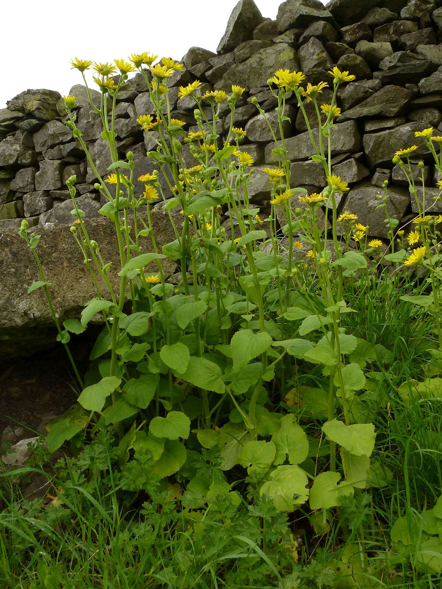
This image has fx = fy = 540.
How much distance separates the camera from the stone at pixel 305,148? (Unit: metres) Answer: It's about 2.143 metres away.
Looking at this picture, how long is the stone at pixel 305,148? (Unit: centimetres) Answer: It's about 37.0 centimetres long.
